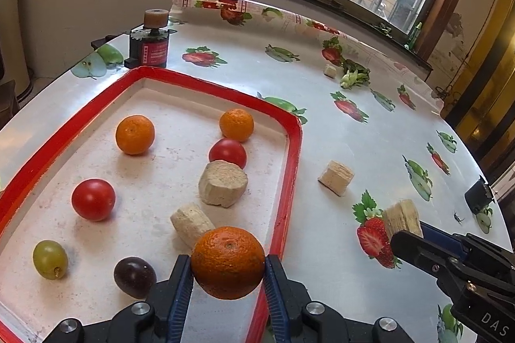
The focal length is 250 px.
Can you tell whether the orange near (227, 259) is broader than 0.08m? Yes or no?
no

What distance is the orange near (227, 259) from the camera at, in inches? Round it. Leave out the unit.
4

